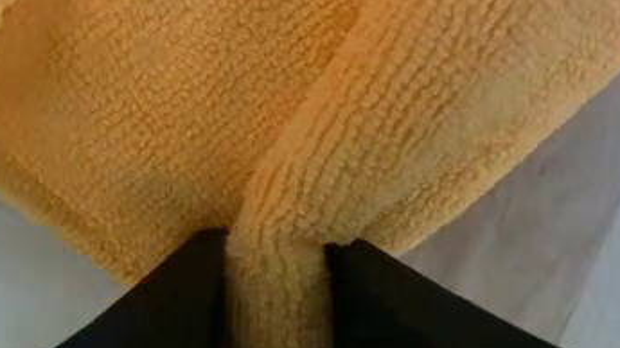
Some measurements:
<question>What's the range from the camera to point [74, 298] in mm? Roughly is fine. Just the number.</question>
<answer>110</answer>
<question>Which is the far one, point [318, 81] or point [615, 280]?</question>
<answer>point [615, 280]</answer>
<question>How much distance lies between point [536, 286] and point [247, 167], point to point in mm? Roughly is fine. Just the number.</question>
<answer>63</answer>
<question>Looking at this photo, what's the depth of point [536, 286] in mm? Roughly is fine. Just the number.</question>
<answer>124</answer>
<question>Please tell me the depth of point [105, 34] as seen from the camera. (in mm) Roughly is fine. Just the number.</question>
<answer>96</answer>
